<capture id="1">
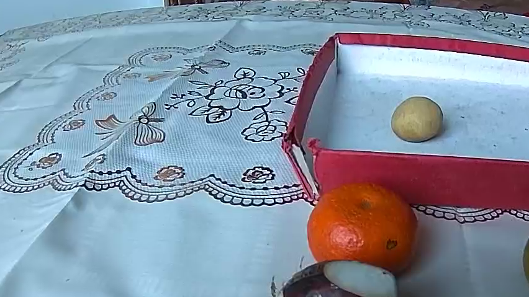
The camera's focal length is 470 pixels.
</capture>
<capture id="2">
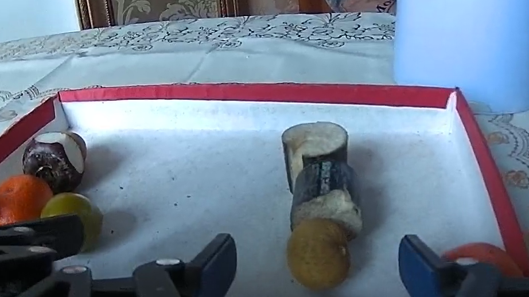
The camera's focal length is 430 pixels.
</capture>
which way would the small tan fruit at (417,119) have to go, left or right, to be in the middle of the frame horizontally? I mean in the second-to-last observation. left
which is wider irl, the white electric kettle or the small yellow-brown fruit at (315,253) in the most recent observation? white electric kettle
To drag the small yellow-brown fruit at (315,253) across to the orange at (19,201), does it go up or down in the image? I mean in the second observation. up
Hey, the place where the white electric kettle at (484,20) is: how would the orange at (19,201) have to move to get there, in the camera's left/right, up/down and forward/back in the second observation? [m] right by 0.295, up by 0.126, forward by 0.113
